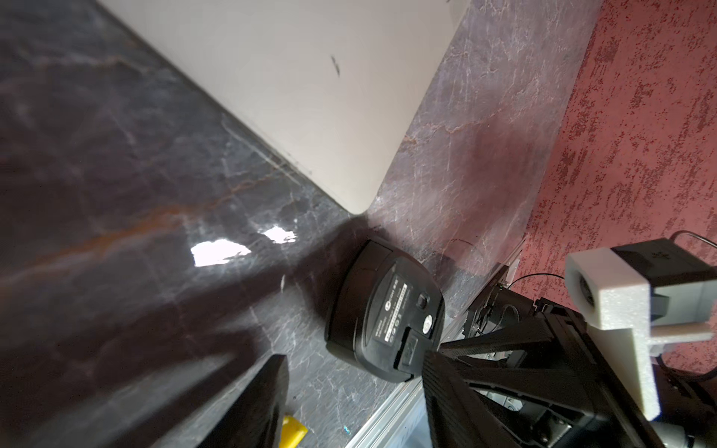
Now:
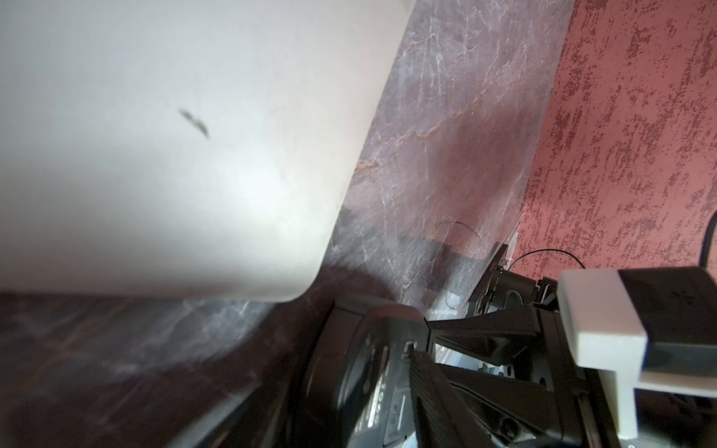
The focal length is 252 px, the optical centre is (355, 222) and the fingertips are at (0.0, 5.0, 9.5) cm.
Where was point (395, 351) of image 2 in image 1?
[412, 295]
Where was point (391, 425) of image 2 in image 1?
[405, 358]
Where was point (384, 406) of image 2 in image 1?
[399, 332]
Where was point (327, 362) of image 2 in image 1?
[362, 273]
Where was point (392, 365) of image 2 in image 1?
[408, 303]
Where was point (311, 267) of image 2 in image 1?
[374, 185]
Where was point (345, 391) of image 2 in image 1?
[372, 301]
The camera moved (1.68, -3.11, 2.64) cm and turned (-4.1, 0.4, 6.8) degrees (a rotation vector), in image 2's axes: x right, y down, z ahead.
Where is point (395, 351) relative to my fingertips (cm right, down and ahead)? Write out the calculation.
In image 1: (412, 295)
Lens distortion: small
Corrected for the turn = (412, 295) rotated by (4.1, -0.4, -6.8) degrees = (416, 269)
Disparity in y = 269 - 351 = -82 px
Pixels from centre = 269 - 222 = 47 px
Depth = (focal length * move down - pixels from centre * move ahead) / disparity = (252 * (-3.11) - 47 * 2.64) / (-82) = (-783.72 - 124.08) / (-82) = -907.8 / (-82) = 11.1 cm
Right of the camera: about 1.8 cm
Down from the camera: about 5.3 cm
Offset = (right, down, depth) - fingertips = (1.8, 5.3, 11.1) - (0.0, 5.0, 9.5) = (1.8, 0.3, 1.6) cm
Between the fingers? maybe
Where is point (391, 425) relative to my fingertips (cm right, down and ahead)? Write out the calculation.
In image 1: (405, 358)
Lens distortion: small
Corrected for the turn = (405, 358) rotated by (4.1, -0.4, -6.8) degrees = (416, 329)
Disparity in y = 329 - 425 = -96 px
Pixels from centre = 329 - 222 = 107 px
Depth = (focal length * move down - pixels from centre * move ahead) / disparity = (252 * (-3.11) - 107 * 2.64) / (-96) = (-783.72 - 282.48) / (-96) = -1066.2 / (-96) = 11.1 cm
Right of the camera: about 1.6 cm
Down from the camera: about 8.4 cm
Offset = (right, down, depth) - fingertips = (1.6, 8.4, 11.1) - (0.0, 5.0, 9.5) = (1.6, 3.4, 1.6) cm
Between the fingers? no
